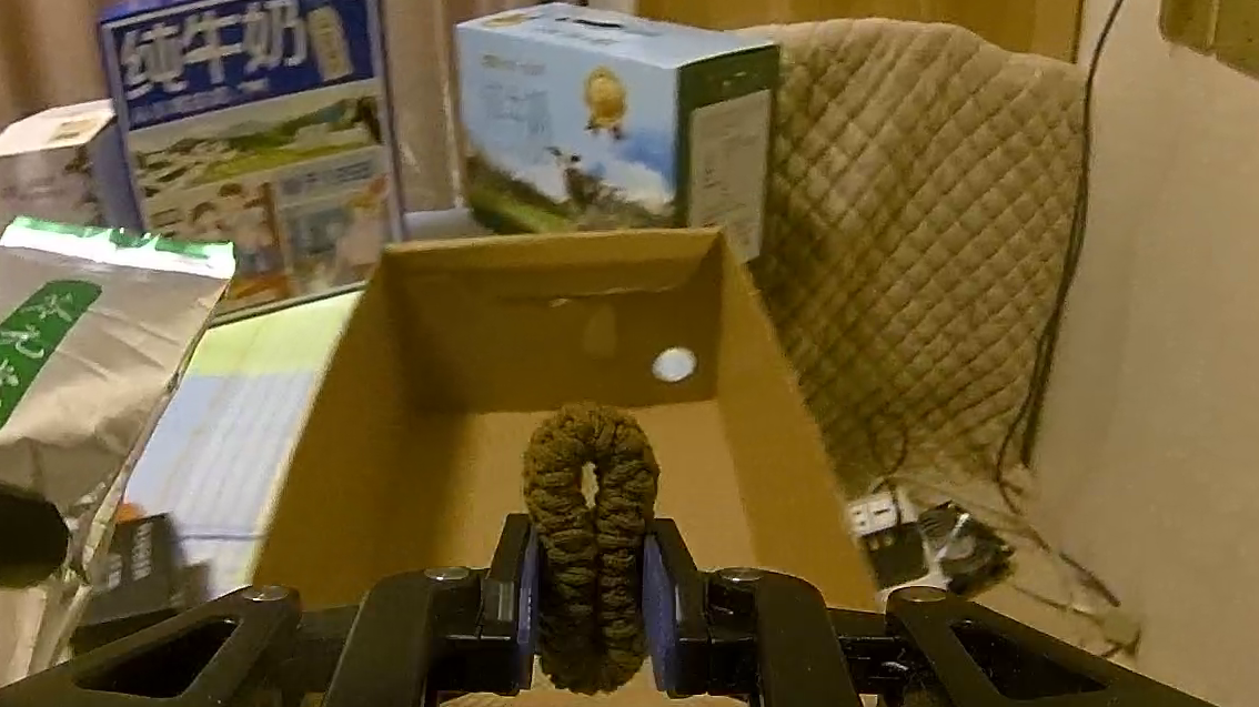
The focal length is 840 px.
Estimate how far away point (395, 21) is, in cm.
147.8
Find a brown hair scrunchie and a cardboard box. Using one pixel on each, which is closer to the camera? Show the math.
Brown hair scrunchie: pixel (593, 630), depth ≈ 11.5 cm
Cardboard box: pixel (470, 340), depth ≈ 51.9 cm
Depths: 11.5 < 51.9
Closer: brown hair scrunchie
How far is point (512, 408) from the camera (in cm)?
54.7
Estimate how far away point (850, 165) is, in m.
0.76
